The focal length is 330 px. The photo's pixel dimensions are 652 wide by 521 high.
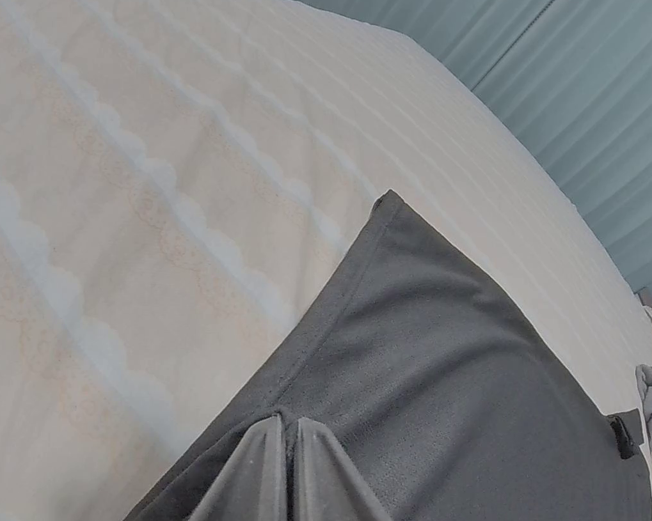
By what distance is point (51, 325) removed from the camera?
4.09 inches

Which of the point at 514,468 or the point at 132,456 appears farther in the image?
the point at 514,468

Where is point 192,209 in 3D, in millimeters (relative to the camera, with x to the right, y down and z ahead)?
(-72, -28, 170)

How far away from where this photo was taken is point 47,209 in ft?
0.401

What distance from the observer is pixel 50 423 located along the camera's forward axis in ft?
0.291

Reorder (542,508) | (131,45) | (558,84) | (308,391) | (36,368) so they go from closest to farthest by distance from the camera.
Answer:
(36,368), (308,391), (542,508), (131,45), (558,84)

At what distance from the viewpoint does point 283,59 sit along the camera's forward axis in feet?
1.124

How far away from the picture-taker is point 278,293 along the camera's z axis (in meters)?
0.174

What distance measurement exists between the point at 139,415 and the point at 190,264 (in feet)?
0.242

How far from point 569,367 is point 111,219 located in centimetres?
45.2

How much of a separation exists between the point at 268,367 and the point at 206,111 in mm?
184

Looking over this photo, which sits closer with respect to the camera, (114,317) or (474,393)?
(114,317)

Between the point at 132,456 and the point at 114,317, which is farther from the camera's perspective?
the point at 114,317

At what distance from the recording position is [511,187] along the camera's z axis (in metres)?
0.570

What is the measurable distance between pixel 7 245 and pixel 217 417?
0.388ft

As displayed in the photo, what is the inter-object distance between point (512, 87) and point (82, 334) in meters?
1.635

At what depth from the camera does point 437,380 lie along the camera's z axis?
0.190 metres

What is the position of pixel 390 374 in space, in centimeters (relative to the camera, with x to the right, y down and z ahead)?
(3.5, 6.1, 17.2)

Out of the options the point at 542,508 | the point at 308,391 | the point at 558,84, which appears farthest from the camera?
the point at 558,84

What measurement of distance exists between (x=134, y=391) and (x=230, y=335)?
0.050 m

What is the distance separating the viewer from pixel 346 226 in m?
0.234

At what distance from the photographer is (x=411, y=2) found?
124.8 centimetres

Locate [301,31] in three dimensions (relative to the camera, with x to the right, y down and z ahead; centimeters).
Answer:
(-3.1, -35.2, 44.7)
